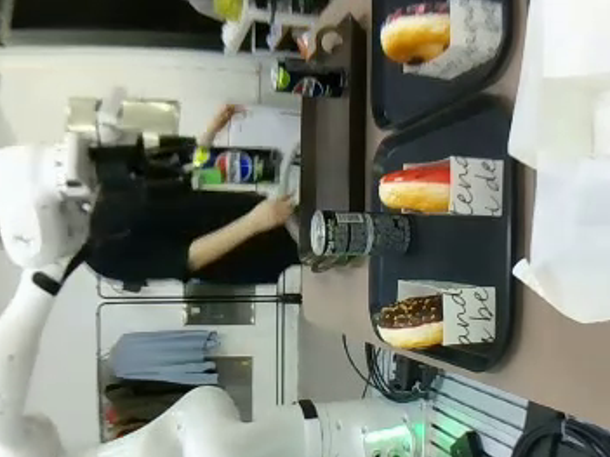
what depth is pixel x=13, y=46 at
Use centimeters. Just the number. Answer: 412.1
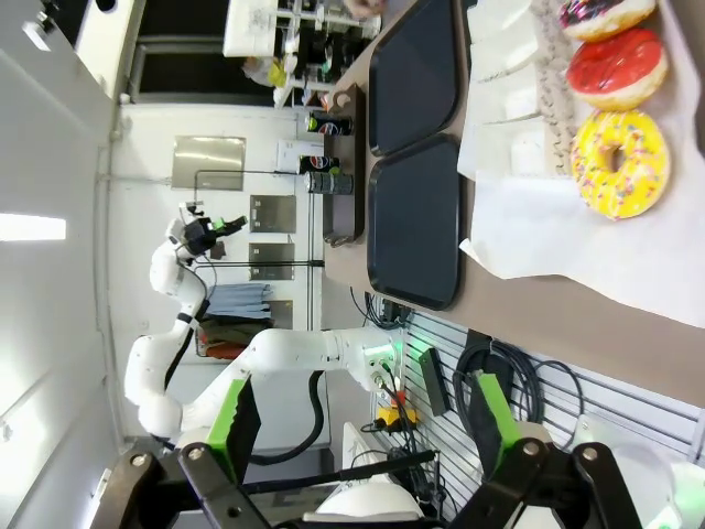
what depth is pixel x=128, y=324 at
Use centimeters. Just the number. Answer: 374.3
